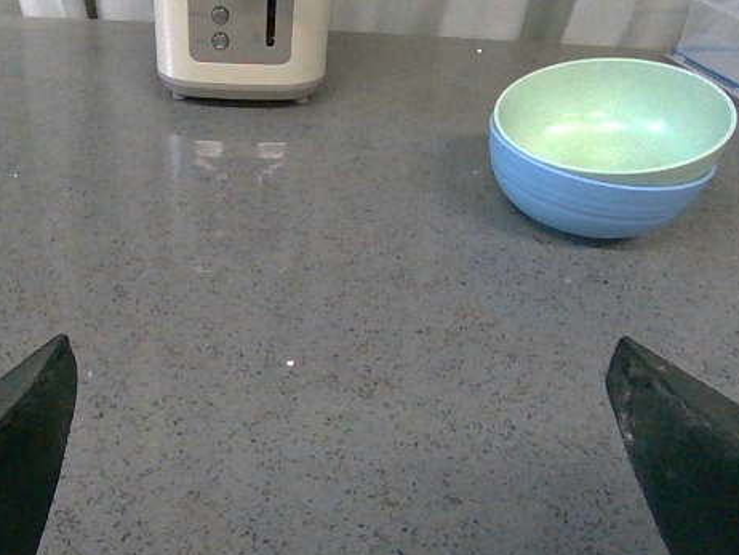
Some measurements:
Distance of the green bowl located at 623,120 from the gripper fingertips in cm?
41.8 centimetres.

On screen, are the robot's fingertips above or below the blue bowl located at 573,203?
Below.

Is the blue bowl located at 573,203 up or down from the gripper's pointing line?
Down.

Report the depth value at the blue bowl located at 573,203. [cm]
37.6 centimetres.

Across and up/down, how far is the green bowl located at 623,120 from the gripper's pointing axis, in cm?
23.1 centimetres right, 8.7 centimetres down.

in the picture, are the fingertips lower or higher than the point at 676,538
Higher.

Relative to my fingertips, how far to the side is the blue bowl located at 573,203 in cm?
16.8 centimetres right.

